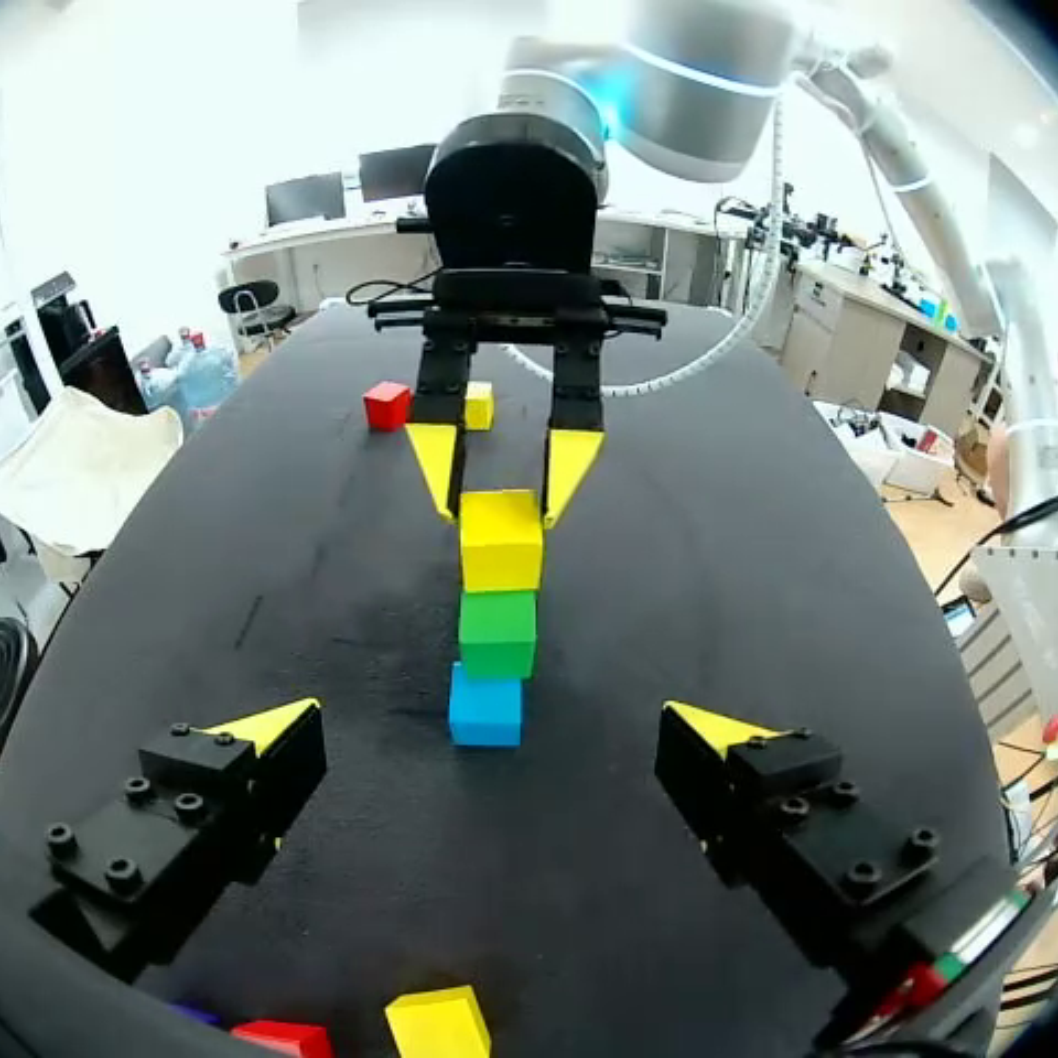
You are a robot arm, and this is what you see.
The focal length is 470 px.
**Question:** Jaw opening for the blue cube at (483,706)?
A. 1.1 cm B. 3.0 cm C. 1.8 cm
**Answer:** B

